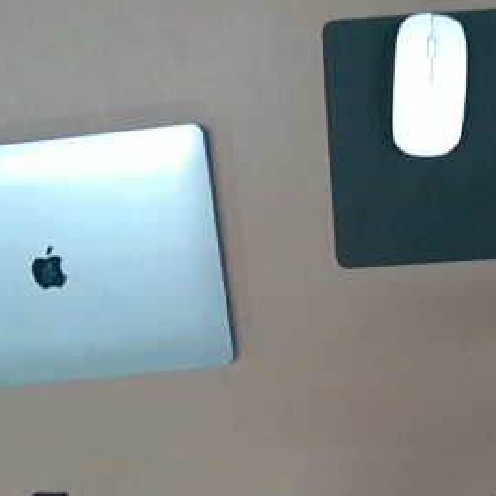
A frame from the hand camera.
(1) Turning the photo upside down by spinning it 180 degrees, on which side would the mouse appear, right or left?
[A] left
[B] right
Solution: A
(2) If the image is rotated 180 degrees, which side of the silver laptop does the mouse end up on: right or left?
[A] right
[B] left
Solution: B
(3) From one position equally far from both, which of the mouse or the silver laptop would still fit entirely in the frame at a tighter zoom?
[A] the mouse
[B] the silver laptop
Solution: A
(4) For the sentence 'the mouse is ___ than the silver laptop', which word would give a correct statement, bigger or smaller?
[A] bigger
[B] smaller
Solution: B
